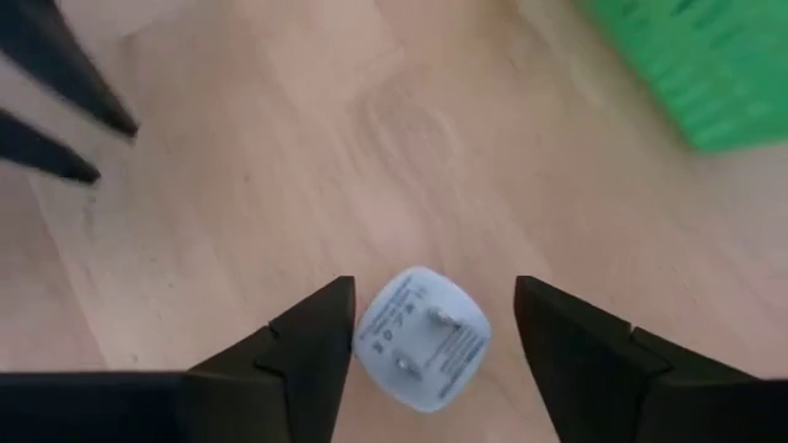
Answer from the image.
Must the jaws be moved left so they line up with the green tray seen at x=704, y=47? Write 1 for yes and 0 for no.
0
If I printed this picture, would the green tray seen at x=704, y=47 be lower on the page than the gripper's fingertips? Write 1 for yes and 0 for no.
0.
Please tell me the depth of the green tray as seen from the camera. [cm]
I'd estimate 11 cm.
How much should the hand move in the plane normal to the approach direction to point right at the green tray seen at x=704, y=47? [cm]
It's 8 cm to the right and 6 cm up.
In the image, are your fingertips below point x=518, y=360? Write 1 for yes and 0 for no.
0.
